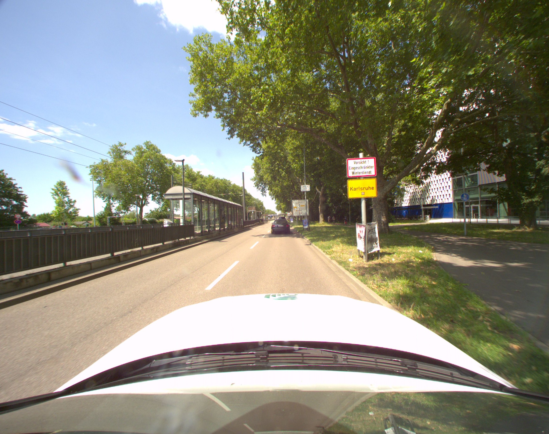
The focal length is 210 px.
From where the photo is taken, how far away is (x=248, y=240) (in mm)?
15424

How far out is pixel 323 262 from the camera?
7148 mm

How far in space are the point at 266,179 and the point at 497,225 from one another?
3272cm

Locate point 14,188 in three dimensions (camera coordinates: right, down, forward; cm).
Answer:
(-5948, -612, 4628)

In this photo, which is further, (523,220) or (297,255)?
(523,220)

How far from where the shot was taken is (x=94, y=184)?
40.7 metres

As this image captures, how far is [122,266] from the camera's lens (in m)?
6.58

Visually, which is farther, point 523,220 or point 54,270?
point 523,220

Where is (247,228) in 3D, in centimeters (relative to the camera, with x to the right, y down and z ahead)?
(-471, 195, 3151)

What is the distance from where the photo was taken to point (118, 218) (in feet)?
147

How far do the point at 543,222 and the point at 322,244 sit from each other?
28081mm

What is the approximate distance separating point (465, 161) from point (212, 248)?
76.9 feet

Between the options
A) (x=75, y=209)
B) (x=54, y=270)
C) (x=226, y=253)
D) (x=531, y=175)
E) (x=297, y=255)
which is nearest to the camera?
(x=54, y=270)

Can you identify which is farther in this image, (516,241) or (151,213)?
(151,213)

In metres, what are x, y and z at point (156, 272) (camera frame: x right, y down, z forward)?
(-3.71, 1.69, 6.24)

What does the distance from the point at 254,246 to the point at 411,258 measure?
7.49 meters

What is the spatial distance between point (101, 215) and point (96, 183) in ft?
20.7

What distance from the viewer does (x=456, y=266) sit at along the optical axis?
19.5 ft

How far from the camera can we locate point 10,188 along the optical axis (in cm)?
4525

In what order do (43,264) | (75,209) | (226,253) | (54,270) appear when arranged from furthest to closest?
(75,209) > (226,253) > (54,270) > (43,264)

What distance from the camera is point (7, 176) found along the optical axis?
45220 mm

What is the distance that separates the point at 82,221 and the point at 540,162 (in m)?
112

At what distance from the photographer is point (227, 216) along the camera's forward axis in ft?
69.4
